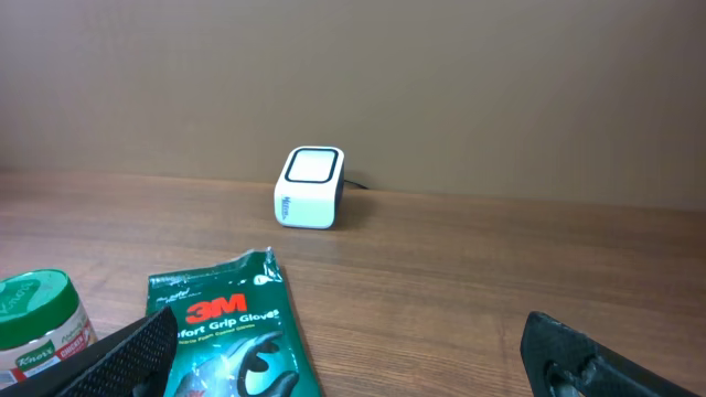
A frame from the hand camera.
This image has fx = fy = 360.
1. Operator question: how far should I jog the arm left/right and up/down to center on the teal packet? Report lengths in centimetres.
left: 9.1, down: 16.9
